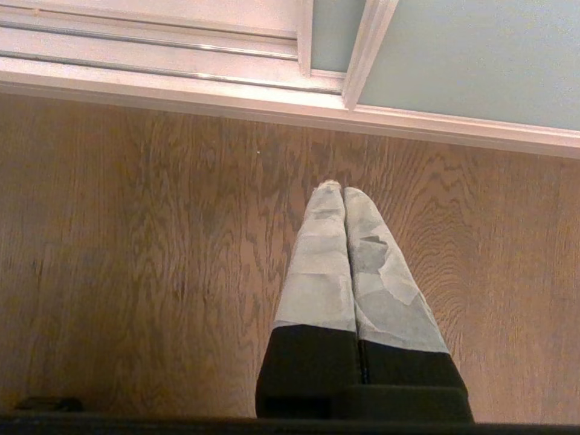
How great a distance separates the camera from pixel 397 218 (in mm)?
579

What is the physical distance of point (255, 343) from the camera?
57.3 centimetres

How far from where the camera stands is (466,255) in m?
0.578

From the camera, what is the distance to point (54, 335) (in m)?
0.577

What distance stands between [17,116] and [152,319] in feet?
1.199

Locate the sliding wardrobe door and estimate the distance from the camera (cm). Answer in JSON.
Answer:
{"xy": [519, 60], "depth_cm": 34.5}

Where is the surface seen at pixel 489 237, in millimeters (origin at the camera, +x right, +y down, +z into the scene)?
(303, 31, 579)

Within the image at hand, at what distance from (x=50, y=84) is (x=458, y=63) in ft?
1.714

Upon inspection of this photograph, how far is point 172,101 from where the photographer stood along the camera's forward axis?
56.7 centimetres

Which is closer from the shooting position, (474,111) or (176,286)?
(474,111)

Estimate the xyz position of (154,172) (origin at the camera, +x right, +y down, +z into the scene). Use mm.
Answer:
(-202, -67, 585)

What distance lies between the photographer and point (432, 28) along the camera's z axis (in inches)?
12.35

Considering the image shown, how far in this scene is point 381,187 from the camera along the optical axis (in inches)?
22.88

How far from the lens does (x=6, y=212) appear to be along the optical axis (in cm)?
58.5

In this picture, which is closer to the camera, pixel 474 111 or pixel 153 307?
pixel 474 111

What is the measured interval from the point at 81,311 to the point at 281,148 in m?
0.380

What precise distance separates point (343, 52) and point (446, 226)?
30.3 centimetres

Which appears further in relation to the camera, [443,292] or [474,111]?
[443,292]
